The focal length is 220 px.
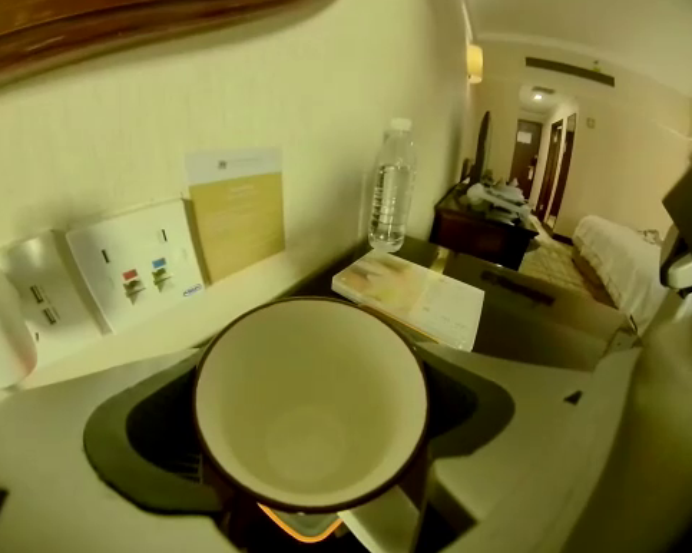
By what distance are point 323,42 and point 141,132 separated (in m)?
0.231

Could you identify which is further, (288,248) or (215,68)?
(288,248)

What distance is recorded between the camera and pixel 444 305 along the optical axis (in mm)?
259

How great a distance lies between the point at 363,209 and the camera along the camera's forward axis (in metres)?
0.385

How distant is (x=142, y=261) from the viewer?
116 mm

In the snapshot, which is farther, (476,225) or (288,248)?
(476,225)

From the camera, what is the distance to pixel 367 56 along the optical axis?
236 millimetres

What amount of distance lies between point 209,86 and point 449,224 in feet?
3.788

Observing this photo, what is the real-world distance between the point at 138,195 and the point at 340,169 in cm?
25.1

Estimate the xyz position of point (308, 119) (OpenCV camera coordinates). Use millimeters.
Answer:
(-36, -175, 200)

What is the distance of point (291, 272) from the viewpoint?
27.8cm

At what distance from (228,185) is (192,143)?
0.047 meters

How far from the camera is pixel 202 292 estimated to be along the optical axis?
0.176 meters

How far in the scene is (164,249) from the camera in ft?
0.422

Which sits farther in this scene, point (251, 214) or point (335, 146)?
point (335, 146)

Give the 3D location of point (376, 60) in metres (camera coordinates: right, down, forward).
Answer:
(0.068, -0.351, 0.257)

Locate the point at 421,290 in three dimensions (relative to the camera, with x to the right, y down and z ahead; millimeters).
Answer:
(97, 19, 279)

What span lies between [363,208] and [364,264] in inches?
4.94

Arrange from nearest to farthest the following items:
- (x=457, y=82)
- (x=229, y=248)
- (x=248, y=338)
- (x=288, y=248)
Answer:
(x=248, y=338) < (x=229, y=248) < (x=288, y=248) < (x=457, y=82)

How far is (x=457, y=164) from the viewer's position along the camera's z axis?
4.984 feet

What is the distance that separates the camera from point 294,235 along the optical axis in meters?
0.256

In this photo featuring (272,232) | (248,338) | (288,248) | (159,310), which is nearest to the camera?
(248,338)
